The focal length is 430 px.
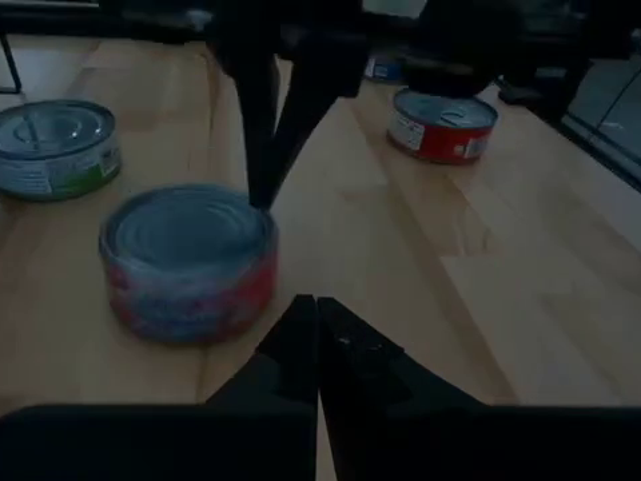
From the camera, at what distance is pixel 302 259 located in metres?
0.248

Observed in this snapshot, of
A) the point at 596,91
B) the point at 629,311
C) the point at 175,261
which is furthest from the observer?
the point at 596,91

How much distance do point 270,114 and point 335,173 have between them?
0.458 ft

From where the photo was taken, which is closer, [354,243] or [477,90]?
[477,90]

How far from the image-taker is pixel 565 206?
32.8cm

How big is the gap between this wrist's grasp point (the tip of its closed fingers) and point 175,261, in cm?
8.9

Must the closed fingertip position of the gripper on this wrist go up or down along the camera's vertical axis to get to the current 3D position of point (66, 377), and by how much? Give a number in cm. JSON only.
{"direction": "down", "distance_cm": 3.7}

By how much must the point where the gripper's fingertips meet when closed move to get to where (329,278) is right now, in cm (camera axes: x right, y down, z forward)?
(0.4, 0.1, 12.9)

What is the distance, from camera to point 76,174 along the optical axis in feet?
0.841

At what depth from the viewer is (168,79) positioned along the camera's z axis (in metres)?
0.436

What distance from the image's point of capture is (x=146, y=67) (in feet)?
1.499

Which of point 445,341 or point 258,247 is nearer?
point 258,247

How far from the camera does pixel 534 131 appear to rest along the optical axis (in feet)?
1.413

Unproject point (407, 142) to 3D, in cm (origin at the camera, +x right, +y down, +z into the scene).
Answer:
(7.0, -7.9, 35.6)

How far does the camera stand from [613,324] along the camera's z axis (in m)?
0.240

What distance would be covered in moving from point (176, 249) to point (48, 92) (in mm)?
315

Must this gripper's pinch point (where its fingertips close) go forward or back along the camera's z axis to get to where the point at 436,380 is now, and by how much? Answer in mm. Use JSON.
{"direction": "back", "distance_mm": 42}

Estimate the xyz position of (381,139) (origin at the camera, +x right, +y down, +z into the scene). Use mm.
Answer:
(52, -87, 380)

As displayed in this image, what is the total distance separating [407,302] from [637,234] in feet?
0.622

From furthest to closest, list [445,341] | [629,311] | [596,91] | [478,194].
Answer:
[596,91] > [478,194] > [629,311] > [445,341]

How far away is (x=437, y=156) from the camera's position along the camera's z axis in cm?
35.1

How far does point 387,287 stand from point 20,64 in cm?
45.1

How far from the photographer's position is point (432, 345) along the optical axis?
0.211 metres

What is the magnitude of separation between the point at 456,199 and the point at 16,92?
394mm

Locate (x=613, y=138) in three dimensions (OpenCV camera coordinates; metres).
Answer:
(1.584, -0.554, 2.475)

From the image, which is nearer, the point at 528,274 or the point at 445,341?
the point at 445,341

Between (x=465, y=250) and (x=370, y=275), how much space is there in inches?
2.72
